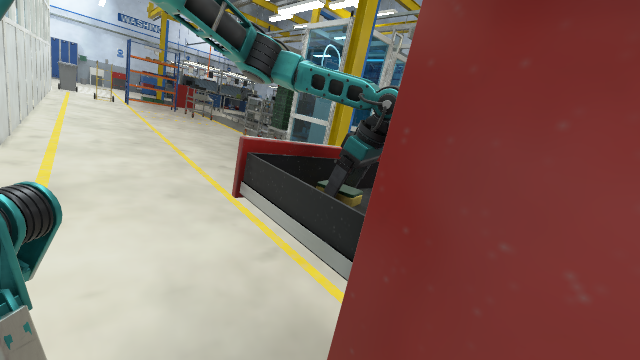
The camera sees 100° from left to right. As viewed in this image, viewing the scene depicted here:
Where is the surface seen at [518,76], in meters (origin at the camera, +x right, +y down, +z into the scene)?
(0.125, -0.065, 0.171)

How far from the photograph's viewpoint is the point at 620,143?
139 millimetres

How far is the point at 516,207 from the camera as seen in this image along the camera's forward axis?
0.172 m

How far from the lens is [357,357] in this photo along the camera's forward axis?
270mm

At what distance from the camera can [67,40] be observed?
1278.0 centimetres

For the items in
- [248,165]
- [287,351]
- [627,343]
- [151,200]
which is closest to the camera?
[627,343]

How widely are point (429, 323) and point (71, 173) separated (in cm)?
337.9

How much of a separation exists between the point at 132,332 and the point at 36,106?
6713mm

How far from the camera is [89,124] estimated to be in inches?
187.61

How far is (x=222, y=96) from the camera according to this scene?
14660 millimetres

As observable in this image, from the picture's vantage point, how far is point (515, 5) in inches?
6.77

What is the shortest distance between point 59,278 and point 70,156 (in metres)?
2.367

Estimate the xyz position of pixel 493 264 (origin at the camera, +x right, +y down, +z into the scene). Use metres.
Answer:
(0.116, 0.057, 0.181)

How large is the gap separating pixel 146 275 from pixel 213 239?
20.80 inches

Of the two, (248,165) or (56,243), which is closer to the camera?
(248,165)

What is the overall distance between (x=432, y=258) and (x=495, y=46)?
156mm

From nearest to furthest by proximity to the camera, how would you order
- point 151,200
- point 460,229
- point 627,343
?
1. point 627,343
2. point 460,229
3. point 151,200

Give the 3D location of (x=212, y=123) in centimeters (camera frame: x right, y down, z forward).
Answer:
(-345.2, -181.4, 870.4)

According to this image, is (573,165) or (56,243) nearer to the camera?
(573,165)

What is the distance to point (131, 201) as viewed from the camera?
2259 mm

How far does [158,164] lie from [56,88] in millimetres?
9235

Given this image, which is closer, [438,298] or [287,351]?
[438,298]

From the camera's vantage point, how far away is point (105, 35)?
13552 mm
